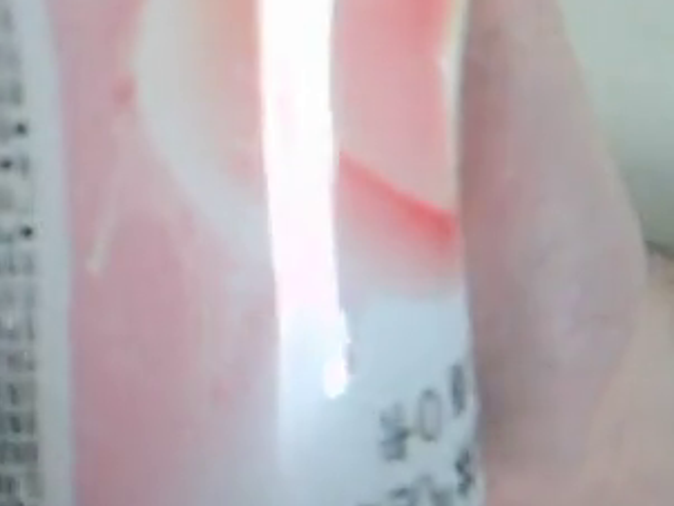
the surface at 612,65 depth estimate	221 mm
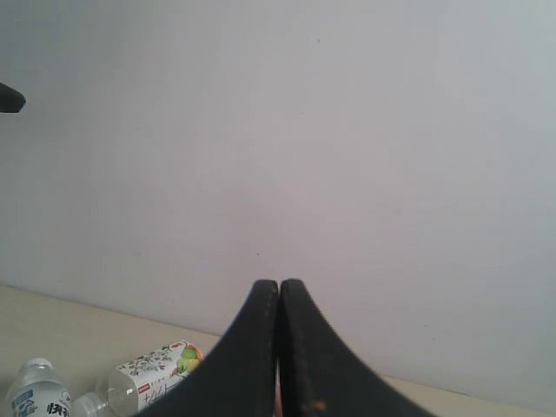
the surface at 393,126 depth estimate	622 mm
